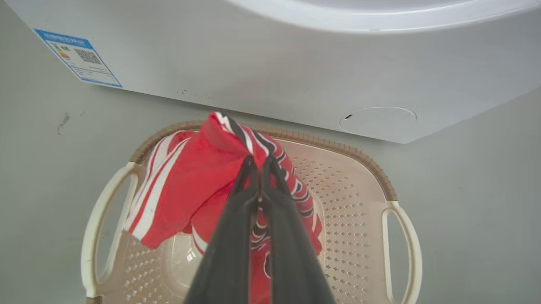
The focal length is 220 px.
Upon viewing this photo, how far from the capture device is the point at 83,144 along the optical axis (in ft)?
1.15

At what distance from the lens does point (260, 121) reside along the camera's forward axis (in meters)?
0.40

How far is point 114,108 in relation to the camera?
0.37 metres

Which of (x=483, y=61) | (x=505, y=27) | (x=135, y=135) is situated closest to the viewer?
(x=505, y=27)

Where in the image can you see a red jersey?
(190, 180)

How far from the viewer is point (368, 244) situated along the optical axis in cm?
28.0

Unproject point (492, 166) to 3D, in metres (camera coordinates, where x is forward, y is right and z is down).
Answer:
(0.510, 0.524, 0.034)

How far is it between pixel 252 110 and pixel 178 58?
0.478 ft

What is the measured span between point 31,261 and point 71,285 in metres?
0.07

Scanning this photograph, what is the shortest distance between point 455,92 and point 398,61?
0.10 m

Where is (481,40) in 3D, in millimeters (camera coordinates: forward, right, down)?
(194, 194, -103)

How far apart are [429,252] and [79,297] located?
0.57m

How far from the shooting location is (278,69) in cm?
26.9

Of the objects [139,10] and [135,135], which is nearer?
[139,10]

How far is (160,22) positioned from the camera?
0.719 feet

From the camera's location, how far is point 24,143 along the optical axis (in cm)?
33.2

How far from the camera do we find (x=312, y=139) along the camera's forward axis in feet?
0.84

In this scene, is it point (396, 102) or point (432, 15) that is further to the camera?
point (396, 102)
